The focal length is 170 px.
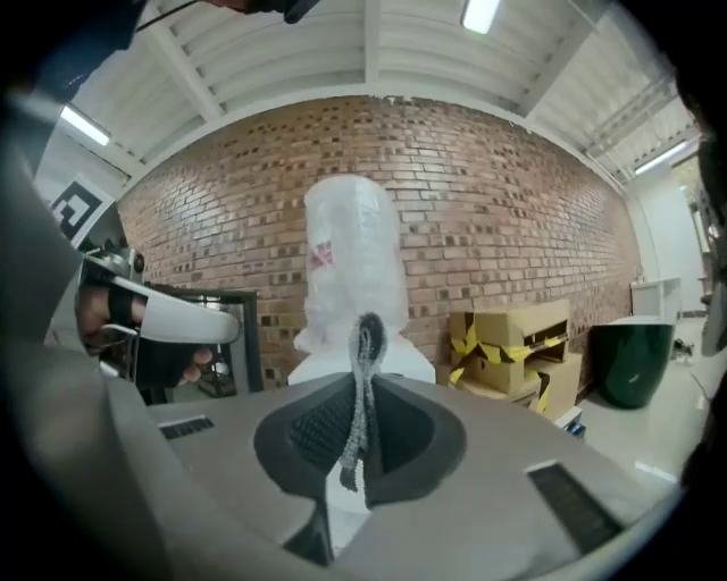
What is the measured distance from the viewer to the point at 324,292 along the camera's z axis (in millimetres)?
382

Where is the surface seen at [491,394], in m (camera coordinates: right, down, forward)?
(0.348, 0.294, 0.362)

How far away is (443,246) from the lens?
2.363ft

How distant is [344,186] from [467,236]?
63.6 centimetres

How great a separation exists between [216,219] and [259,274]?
0.462m

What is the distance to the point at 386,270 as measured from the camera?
0.382 meters

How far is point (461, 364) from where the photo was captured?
1.751 feet

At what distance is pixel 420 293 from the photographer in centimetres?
69.8

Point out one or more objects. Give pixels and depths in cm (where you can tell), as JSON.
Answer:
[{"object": "bottle", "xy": [354, 255], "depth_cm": 37.1}, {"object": "thin grey cloth", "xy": [365, 379]}]

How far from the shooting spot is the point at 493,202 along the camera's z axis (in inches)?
29.71

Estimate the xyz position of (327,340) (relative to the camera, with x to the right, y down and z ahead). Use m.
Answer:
(-0.085, 0.124, 0.383)

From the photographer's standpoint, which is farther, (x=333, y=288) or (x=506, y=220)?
(x=506, y=220)

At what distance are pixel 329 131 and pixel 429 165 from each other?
616 mm

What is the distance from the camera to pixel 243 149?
785mm

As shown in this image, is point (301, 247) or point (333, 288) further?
point (301, 247)

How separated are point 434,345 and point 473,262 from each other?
420 millimetres

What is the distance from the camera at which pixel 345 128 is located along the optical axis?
2.607ft

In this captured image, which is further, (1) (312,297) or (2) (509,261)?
(2) (509,261)
